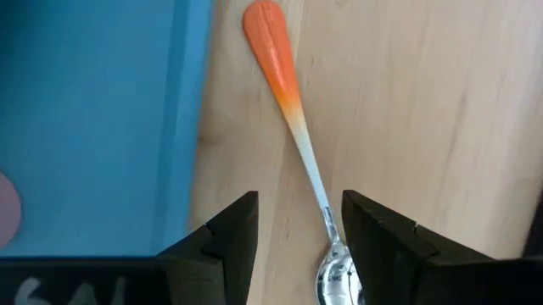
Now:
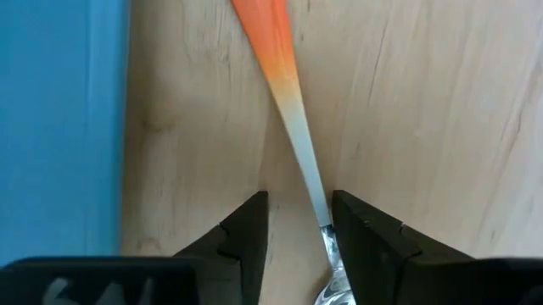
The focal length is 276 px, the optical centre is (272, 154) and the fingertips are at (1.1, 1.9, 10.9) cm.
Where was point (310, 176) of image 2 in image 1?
[315, 174]
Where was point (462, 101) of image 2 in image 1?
[417, 123]
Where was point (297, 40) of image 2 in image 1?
[305, 84]
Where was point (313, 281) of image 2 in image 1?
[318, 253]
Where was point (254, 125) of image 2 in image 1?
[276, 141]
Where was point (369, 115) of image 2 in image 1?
[354, 133]
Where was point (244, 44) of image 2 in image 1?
[267, 88]
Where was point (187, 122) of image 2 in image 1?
[230, 139]
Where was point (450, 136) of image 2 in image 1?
[411, 148]
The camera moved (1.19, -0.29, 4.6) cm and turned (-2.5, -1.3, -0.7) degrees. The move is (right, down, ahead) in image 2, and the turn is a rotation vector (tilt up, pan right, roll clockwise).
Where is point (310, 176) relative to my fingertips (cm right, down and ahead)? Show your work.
Match in image 1: (315, 174)
Lens distortion: small
Without the rotation = (315, 174) rotated by (2.5, 1.3, 0.7) degrees = (321, 163)
Disparity in y = 163 - 176 = -13 px
Pixels from centre = 163 - 154 = 9 px
Depth = (focal length * move down - pixels from centre * move ahead) / disparity = (276 * (-0.29) - 9 * 4.6) / (-13) = (-80.04 - 41.4) / (-13) = -121.44 / (-13) = 9.3 cm
Right of the camera = (x - centre x) * depth / focal length = (310 - 272) * 9.3 / 276 = 1.3 cm
Down from the camera = (y - centre y) * depth / focal length = (176 - 154) * 9.3 / 276 = 0.7 cm
From the fingertips = (right, down, depth) - fingertips = (1.3, 0.7, 9.3) - (1.1, 1.9, 10.9) = (0.2, -1.2, -1.6) cm
If I closed now, would that point be between the fingertips? maybe
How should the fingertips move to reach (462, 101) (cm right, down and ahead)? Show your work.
Match in image 1: (417, 123)
Lens distortion: small
Without the rotation = (417, 123) rotated by (2.5, 1.3, 0.7) degrees = (426, 112)
Disparity in x = 426 - 462 = -36 px
Pixels from centre = 426 - 272 = 154 px
Depth = (focal length * move right - pixels from centre * move ahead) / disparity = (276 * 1.19 - 154 * 4.6) / (-36) = (328.44 - 708.4) / (-36) = -379.96 / (-36) = 10.6 cm
Right of the camera = (x - centre x) * depth / focal length = (462 - 272) * 10.6 / 276 = 7.3 cm
Down from the camera = (y - centre y) * depth / focal length = (101 - 154) * 10.6 / 276 = -2.0 cm
From the fingertips = (right, down, depth) - fingertips = (7.3, -2.0, 10.6) - (1.1, 1.9, 10.9) = (6.2, -3.9, -0.3) cm
If I closed now, would that point be between the fingertips? no
